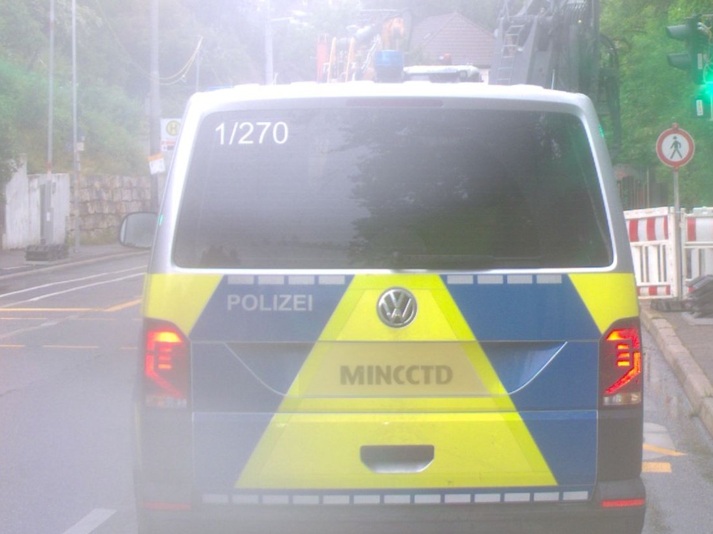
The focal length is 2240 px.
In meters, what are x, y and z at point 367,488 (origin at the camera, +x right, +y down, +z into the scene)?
(0.04, 0.74, 7.56)

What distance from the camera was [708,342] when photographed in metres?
19.6

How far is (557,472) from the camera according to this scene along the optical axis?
7.62 meters

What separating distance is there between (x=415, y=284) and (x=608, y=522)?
105cm

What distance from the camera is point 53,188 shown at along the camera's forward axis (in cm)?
4861

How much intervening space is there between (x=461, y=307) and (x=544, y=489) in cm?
68

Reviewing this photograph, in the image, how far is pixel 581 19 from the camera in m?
56.0

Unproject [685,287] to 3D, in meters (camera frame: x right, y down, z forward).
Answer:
(3.54, 0.22, 24.00)

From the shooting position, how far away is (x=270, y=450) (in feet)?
25.0

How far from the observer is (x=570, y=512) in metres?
7.64

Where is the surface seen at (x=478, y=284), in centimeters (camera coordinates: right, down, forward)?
(41, 6, 757)

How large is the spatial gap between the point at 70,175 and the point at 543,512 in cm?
4369

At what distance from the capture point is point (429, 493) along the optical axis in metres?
7.58

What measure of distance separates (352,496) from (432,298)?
72cm

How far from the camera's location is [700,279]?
23806 millimetres

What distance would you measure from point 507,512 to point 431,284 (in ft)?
2.68

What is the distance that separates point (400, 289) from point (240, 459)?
2.60 ft

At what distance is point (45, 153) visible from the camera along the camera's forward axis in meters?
47.8
